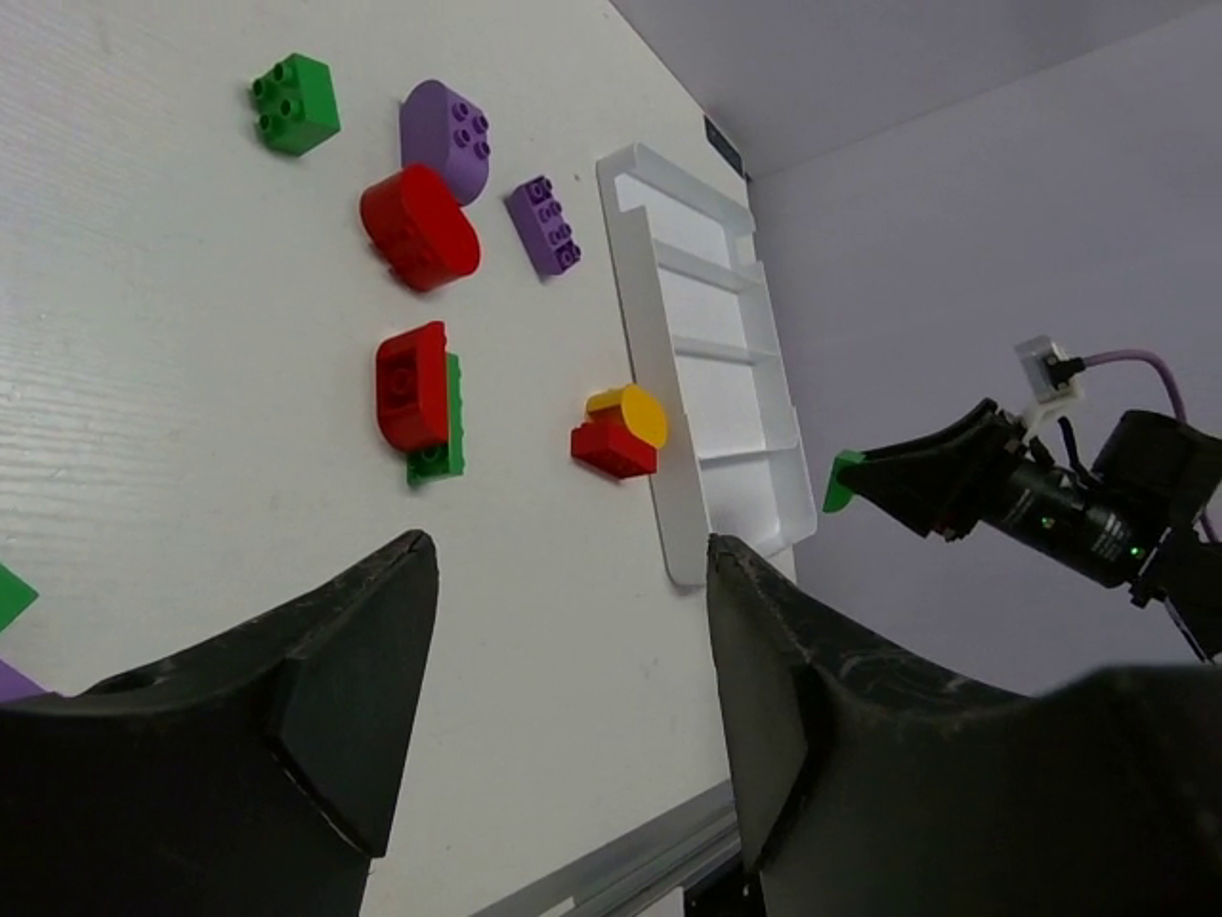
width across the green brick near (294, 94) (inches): 1.4
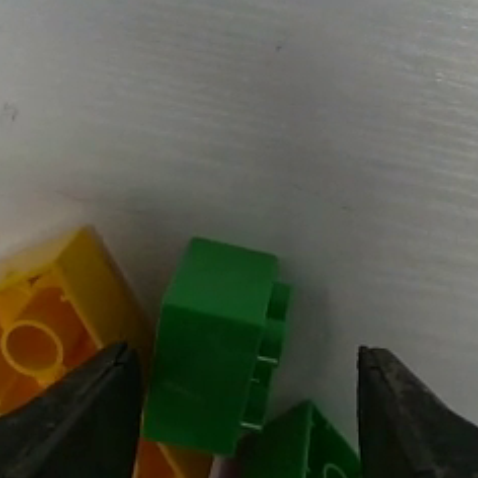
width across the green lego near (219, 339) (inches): 1.0
